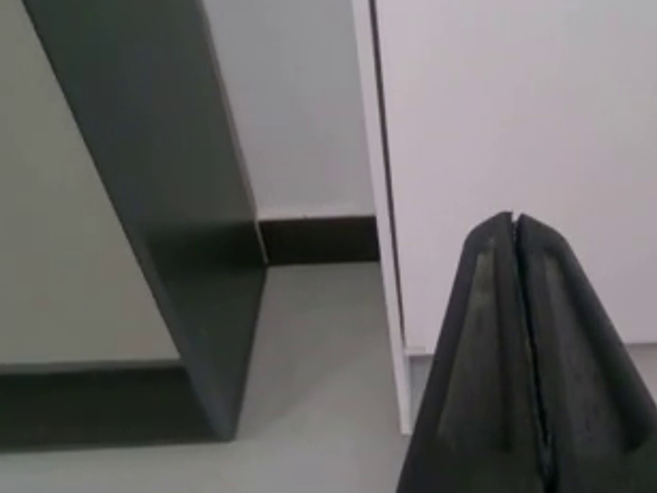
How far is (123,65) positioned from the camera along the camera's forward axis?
0.472 m

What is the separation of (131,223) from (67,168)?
0.166 ft

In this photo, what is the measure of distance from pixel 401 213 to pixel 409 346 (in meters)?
0.130

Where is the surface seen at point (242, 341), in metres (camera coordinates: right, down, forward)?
(-0.079, 0.092, 0.698)

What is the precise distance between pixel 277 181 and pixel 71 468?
1.064 feet

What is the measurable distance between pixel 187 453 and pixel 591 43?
48.7 cm

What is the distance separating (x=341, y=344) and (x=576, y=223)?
32.8 cm

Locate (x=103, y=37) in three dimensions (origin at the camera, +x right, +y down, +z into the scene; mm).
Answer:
(-129, -123, 447)

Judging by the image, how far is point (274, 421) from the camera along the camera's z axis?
25.99 inches

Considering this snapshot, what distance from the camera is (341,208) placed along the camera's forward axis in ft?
2.490

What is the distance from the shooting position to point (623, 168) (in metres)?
0.417

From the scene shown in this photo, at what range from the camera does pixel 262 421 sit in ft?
2.173

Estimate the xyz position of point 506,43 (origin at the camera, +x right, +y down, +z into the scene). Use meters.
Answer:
(0.096, -0.109, 0.371)

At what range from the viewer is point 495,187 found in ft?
1.422

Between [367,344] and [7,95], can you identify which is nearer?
[7,95]

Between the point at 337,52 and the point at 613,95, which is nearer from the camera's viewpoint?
the point at 613,95

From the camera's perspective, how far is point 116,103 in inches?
18.05

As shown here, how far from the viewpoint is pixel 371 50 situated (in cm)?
38.0

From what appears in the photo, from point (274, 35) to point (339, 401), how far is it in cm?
33.7

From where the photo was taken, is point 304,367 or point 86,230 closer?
point 86,230

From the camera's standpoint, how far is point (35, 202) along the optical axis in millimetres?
468
